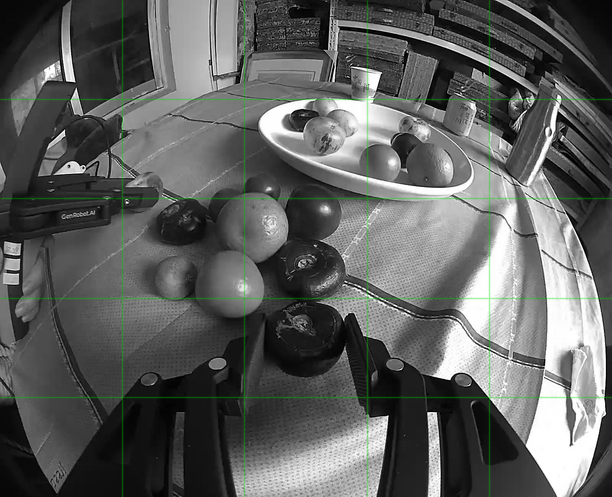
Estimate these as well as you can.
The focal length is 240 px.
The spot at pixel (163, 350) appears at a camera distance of 10.9 cm.
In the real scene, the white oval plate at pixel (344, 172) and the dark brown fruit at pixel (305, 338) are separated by 11.9 cm, point to point.
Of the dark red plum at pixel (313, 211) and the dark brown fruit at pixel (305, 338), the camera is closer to the dark brown fruit.
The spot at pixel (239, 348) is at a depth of 8.6 cm.
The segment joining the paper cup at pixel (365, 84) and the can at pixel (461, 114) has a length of 21.7 cm.
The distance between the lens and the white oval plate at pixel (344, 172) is 16.1 cm.
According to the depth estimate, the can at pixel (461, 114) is 33.5 cm from the camera.
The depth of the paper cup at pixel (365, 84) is 40.3 cm.
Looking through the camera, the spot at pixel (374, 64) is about 93.9 cm away.
